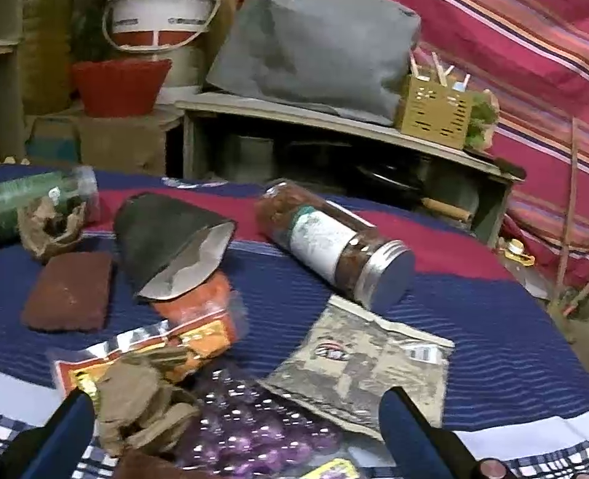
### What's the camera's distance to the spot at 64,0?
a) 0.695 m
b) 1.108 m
a) 0.695 m

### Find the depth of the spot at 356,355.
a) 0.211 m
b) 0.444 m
a) 0.211 m

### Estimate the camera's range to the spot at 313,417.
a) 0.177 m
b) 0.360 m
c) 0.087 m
a) 0.177 m

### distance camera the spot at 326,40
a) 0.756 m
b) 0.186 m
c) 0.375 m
a) 0.756 m

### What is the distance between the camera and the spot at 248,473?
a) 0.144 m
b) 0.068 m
a) 0.144 m

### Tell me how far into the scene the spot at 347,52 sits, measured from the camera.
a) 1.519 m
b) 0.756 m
b) 0.756 m

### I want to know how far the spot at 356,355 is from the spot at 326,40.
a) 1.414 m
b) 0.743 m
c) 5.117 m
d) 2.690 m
b) 0.743 m

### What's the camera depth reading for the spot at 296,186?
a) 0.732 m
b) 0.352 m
b) 0.352 m

